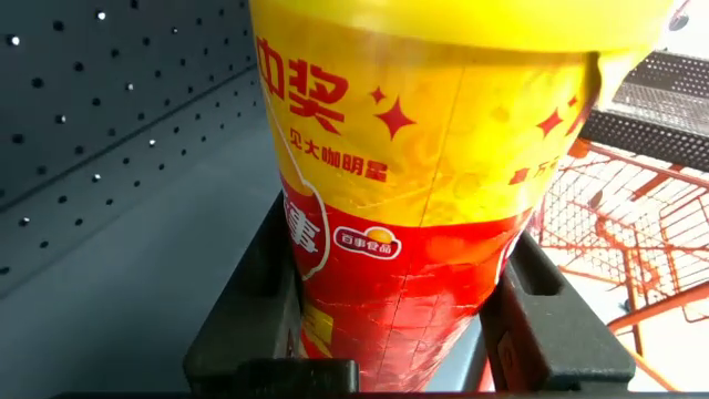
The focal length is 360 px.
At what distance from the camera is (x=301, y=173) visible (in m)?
0.061

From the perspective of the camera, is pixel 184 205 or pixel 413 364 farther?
pixel 184 205

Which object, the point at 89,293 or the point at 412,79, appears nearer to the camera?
the point at 412,79

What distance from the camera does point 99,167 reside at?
26.7cm

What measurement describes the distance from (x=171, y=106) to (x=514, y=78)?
0.319 m

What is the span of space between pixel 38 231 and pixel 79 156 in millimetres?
55

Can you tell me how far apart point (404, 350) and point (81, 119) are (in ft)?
0.867

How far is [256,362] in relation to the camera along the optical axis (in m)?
0.061

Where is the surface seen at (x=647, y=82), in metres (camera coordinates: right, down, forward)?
(0.706, -0.290, 0.882)

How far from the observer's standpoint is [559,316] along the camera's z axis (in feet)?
0.235

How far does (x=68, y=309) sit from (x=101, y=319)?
0.075 ft

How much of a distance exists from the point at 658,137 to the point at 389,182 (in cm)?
78.9

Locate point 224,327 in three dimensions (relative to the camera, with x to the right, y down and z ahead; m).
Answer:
(-0.025, 0.024, 0.070)

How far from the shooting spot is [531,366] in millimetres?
67

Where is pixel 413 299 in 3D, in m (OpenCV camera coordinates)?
(0.012, 0.019, 0.075)

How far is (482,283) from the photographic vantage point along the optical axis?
7.6 cm

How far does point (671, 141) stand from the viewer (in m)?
0.630

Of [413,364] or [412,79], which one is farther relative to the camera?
[413,364]

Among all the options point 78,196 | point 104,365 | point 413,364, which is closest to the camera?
point 413,364

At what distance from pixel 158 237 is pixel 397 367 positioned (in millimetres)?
237

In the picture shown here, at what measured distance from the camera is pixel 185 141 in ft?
1.099

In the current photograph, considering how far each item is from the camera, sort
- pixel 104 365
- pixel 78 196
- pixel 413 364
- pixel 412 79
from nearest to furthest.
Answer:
pixel 412 79
pixel 413 364
pixel 104 365
pixel 78 196

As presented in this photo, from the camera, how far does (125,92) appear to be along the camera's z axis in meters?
0.265
